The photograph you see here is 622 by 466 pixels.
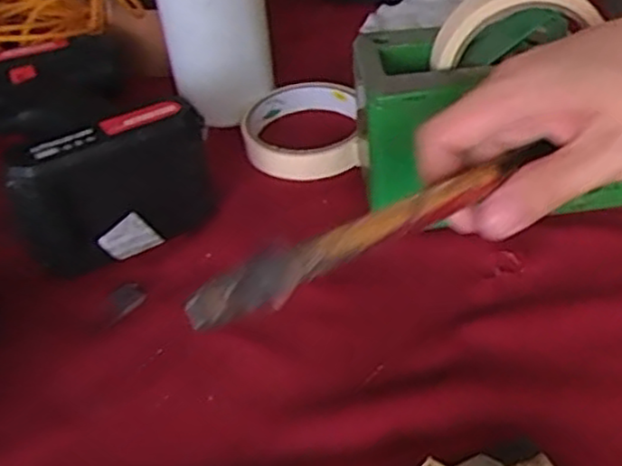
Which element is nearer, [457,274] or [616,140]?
[616,140]

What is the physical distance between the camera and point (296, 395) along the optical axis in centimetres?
34.3

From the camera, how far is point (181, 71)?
0.50 metres

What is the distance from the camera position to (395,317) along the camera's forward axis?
37.3cm

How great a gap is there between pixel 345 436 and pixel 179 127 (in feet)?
0.60

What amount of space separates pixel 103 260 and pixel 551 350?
245 mm

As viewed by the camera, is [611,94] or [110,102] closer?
[611,94]

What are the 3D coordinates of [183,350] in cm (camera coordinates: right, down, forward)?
(-6.3, 5.9, 36.8)

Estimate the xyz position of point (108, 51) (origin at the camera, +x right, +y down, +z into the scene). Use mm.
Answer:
(-147, -133, 538)

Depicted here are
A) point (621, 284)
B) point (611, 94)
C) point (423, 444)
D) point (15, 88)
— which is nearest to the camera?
point (611, 94)

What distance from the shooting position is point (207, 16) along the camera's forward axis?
0.45 meters

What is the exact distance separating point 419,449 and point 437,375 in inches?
1.60

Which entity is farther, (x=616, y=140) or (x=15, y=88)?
(x=15, y=88)

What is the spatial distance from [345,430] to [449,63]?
0.20 meters

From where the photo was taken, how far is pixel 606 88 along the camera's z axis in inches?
10.66

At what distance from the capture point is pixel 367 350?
1.171ft

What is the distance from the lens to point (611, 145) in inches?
10.86

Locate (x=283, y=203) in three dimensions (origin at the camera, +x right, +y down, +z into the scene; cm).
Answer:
(-1.7, -1.8, 44.6)

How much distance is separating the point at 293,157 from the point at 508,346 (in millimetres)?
185

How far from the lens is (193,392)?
1.142 feet

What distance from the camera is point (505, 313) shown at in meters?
0.36

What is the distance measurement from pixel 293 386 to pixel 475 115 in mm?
153

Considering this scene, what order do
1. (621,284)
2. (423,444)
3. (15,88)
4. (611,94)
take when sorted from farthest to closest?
1. (15,88)
2. (621,284)
3. (423,444)
4. (611,94)
